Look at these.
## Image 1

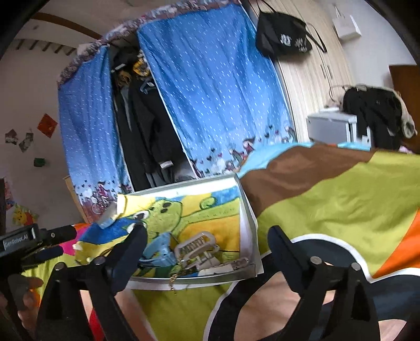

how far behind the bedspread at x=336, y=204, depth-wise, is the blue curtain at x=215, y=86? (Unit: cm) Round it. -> 56 cm, approximately.
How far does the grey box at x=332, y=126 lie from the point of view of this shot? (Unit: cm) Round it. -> 56 cm or so.
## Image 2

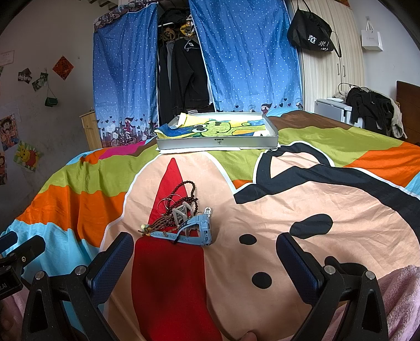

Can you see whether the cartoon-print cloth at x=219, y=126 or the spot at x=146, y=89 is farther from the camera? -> It's the spot at x=146, y=89.
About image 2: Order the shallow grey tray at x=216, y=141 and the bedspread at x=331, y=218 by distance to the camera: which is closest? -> Pretty sure it's the bedspread.
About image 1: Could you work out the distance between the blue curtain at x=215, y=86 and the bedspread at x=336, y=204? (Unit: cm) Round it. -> approx 82 cm
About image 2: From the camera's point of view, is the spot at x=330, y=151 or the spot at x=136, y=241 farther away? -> The spot at x=330, y=151 is the more distant one.
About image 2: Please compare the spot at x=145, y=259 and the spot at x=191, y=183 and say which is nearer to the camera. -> The spot at x=145, y=259 is the nearer one.
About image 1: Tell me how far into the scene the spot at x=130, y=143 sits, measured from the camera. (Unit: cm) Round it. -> About 90 cm.
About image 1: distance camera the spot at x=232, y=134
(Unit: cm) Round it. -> About 86 cm.
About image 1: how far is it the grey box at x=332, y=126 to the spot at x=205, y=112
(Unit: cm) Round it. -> Approximately 68 cm.
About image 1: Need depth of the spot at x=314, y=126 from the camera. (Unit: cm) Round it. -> 75 cm, roughly.
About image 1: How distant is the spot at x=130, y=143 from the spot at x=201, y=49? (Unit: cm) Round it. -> Around 71 cm, point to point.
